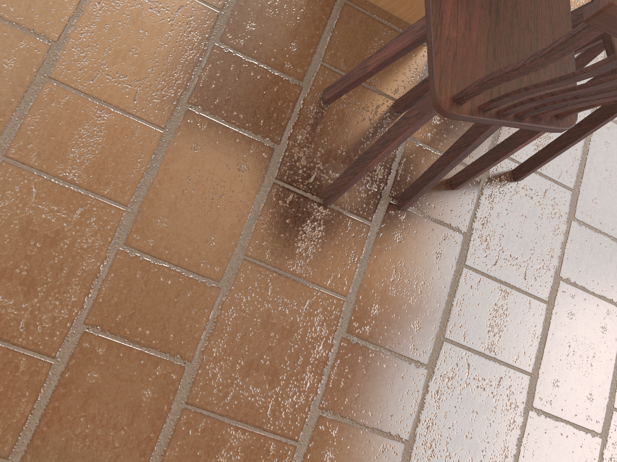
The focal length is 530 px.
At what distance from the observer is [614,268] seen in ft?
7.57

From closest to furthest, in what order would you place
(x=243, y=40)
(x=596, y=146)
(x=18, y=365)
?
(x=18, y=365), (x=243, y=40), (x=596, y=146)

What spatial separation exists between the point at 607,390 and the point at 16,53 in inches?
100

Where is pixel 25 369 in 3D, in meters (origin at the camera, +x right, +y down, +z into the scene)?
(-0.84, 0.41, 1.60)

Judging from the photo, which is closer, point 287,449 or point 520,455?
point 287,449

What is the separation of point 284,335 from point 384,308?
392 millimetres

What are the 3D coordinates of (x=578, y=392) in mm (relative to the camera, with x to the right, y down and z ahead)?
(1083, 650, 2146)

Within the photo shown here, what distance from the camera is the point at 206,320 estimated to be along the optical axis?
177 centimetres

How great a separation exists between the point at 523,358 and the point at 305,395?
0.90 meters

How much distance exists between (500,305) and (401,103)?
885 mm

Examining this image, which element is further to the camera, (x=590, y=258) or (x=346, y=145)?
(x=590, y=258)

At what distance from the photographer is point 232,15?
1.99 metres

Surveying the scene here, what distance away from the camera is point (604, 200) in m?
2.36

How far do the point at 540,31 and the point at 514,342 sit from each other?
4.12ft

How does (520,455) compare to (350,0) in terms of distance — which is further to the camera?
(350,0)

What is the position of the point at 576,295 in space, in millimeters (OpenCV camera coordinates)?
(1119, 267, 2227)

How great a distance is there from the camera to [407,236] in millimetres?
2043

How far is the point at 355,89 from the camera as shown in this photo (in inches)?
82.1

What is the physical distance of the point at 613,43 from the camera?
1.35 metres

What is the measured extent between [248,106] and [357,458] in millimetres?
1301

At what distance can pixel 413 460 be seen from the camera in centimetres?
190

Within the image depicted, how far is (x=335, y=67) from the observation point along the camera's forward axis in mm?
2080

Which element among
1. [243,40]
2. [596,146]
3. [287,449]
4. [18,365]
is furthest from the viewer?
[596,146]
